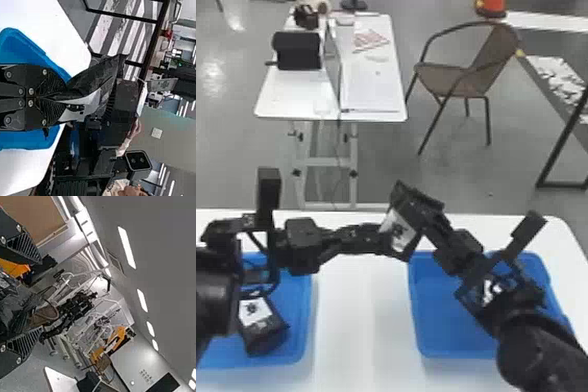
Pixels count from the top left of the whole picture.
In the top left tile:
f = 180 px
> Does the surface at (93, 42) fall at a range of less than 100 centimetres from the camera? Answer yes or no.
No.
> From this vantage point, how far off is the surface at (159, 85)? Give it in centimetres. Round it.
142 centimetres.
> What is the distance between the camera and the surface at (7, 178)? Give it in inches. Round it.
22 inches.
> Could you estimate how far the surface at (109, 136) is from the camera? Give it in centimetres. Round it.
20 centimetres.
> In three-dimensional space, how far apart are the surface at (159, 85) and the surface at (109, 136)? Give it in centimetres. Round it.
132 centimetres.
